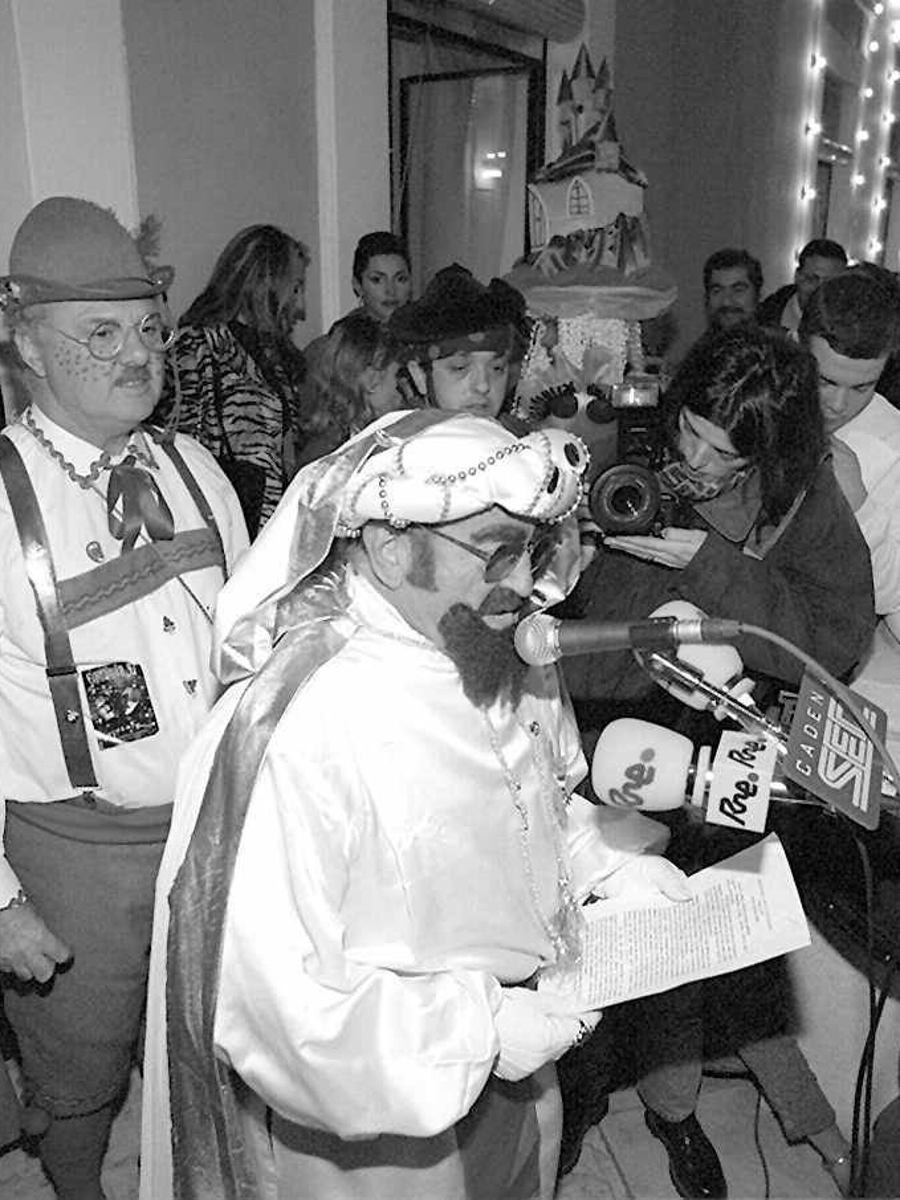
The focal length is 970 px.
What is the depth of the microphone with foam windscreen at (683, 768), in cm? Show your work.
Edge pixels: (589, 757), (814, 802)
Physical size ≈ 35.2 cm
Size in pixels = √((814 - 589)² + (802 - 757)²) = 229 px
Depth = focal length × physical size / size in pixels = 970 × 35.2 / 229 = 149.1 cm
